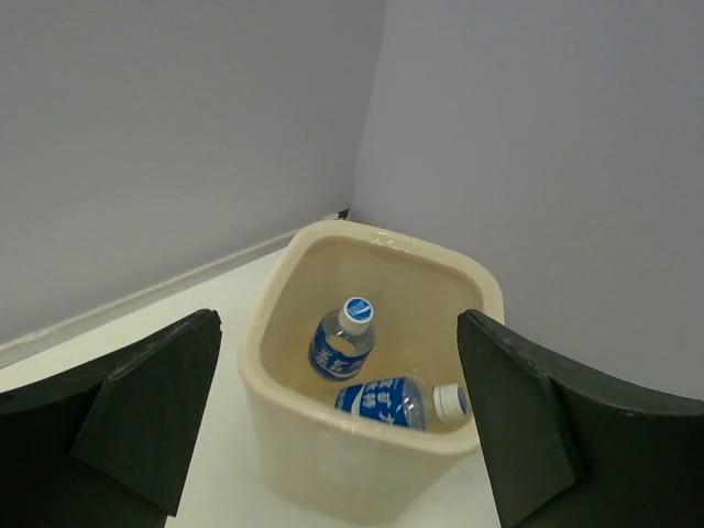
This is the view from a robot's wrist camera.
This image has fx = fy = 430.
Depth reading at pixel (472, 476)? Answer: Estimated at 0.530 metres.
Depth reading at pixel (447, 332)? Answer: Estimated at 0.427 metres.
Depth reading at pixel (162, 216)? Answer: Estimated at 0.598 metres.
Depth reading at pixel (416, 405)? Answer: Estimated at 0.347 metres.
